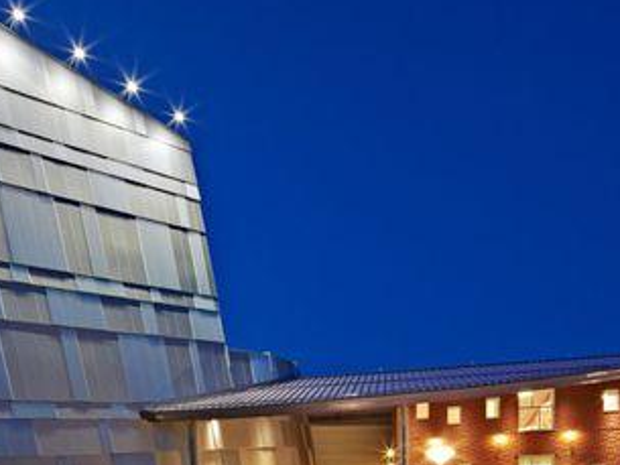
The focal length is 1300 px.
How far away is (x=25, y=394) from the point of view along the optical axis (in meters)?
48.0

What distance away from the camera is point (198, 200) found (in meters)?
62.5

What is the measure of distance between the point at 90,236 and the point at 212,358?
9349mm

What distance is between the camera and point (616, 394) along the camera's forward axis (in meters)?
54.7

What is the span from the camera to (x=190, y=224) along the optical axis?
60.7 meters

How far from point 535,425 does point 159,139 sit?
21.5 meters

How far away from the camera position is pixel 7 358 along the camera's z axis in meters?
48.0

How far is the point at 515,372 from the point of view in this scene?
5693cm

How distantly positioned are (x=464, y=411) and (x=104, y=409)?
1662cm

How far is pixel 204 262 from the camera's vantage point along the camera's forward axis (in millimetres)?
60886

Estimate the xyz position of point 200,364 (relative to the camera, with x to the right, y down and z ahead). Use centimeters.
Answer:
(-498, 599, 5853)

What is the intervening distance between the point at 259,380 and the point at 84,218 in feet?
47.8

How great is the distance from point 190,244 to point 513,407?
16.6 m

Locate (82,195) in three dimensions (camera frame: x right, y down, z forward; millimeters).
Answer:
(-9447, -1512, 53908)

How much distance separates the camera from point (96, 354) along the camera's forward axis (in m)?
52.2

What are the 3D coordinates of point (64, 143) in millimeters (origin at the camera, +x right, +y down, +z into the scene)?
(-10147, -3680, 53702)

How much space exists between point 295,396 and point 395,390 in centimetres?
422

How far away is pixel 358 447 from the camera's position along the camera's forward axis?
218 ft
